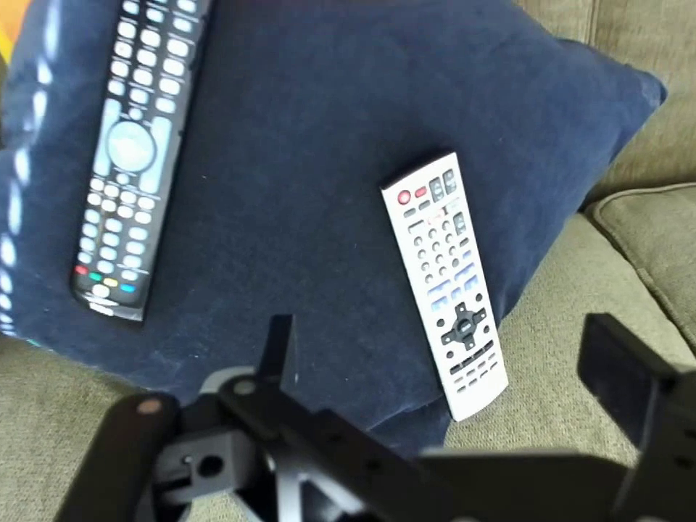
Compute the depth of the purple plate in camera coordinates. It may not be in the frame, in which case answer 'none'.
none

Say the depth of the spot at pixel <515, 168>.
~13.2 inches.

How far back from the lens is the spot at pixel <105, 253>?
~11.6 inches.

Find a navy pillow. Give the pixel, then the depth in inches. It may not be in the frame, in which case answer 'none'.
<293, 189>, 12.3 inches

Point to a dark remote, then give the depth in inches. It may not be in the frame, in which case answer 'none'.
<130, 167>, 11.0 inches

